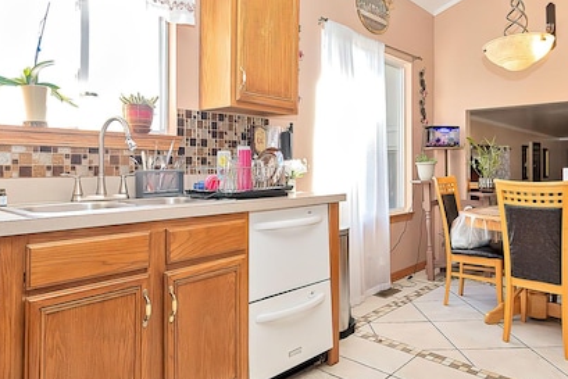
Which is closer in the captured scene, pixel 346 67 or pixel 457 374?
pixel 457 374

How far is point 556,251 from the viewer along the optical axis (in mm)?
2419

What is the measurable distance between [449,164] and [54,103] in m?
3.87

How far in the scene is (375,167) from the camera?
368 cm

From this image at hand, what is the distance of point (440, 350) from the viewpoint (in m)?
2.53

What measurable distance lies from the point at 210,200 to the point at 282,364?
0.85 metres

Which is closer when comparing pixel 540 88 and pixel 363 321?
pixel 363 321

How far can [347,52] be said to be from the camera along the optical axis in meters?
3.37

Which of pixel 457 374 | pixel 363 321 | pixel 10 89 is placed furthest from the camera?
pixel 363 321

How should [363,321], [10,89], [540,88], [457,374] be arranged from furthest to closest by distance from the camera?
[540,88] > [363,321] > [457,374] > [10,89]

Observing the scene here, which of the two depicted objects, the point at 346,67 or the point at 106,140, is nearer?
the point at 106,140

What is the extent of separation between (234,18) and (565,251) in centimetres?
227

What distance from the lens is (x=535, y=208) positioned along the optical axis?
2.44 m

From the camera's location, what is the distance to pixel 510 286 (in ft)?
8.62

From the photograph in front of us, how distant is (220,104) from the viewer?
2.36m

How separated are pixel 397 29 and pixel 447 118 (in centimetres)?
118

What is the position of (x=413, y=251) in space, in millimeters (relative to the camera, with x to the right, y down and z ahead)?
(1340, 638, 4367)

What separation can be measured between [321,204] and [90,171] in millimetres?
1133

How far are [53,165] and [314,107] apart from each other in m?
1.85

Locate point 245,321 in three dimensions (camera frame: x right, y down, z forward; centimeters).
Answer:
(-16, 57, 189)

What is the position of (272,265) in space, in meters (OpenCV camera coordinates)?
(-0.05, 0.35, 2.00)

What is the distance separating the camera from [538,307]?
9.63 ft

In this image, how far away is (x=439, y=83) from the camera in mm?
4645
